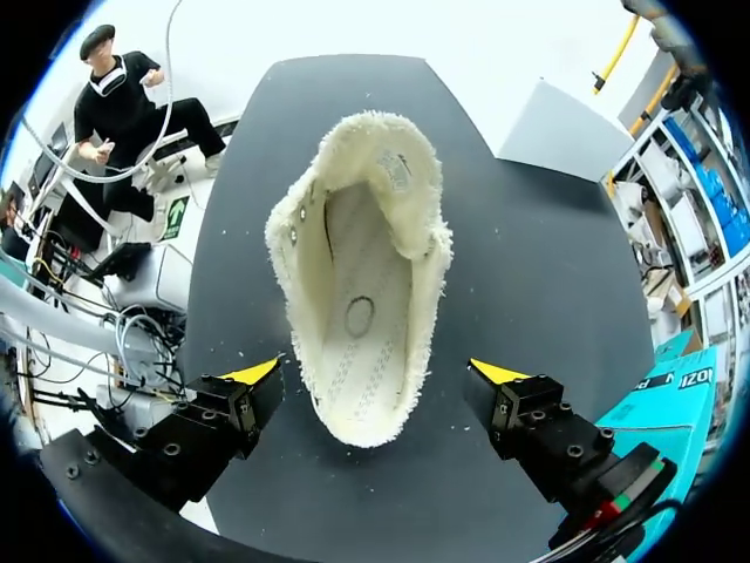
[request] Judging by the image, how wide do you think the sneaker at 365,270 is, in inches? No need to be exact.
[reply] 3
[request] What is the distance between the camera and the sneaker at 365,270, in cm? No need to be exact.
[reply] 20
